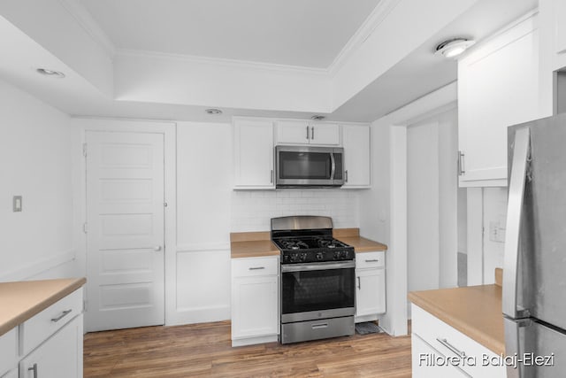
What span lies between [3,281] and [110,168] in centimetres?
137

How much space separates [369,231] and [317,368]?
157 cm

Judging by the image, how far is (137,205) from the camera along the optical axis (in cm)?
307

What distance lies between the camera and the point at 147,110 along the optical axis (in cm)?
273

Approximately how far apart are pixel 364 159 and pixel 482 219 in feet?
4.82

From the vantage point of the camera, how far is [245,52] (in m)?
2.42

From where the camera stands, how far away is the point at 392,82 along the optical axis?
6.75 ft

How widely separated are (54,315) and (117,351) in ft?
4.75

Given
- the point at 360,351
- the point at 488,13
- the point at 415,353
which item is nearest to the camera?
the point at 488,13

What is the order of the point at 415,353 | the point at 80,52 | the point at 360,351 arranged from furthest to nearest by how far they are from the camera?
the point at 360,351, the point at 80,52, the point at 415,353

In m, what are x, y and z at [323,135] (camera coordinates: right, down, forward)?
(0.44, -0.58, 3.11)

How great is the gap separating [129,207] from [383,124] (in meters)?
2.83

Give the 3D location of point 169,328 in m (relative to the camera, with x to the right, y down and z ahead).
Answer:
(-1.21, 1.49, 3.05)

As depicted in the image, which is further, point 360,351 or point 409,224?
point 409,224

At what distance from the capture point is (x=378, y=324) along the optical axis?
3137mm

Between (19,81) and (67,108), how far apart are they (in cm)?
68

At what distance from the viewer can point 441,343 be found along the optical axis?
1321mm

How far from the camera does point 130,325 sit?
3047 millimetres

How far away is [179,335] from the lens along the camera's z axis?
2.92m

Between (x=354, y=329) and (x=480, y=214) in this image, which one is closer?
(x=480, y=214)

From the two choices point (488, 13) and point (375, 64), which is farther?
point (375, 64)

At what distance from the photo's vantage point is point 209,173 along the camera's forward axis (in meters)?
3.25

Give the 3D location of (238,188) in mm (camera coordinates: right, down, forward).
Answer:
(-462, -9, 2967)
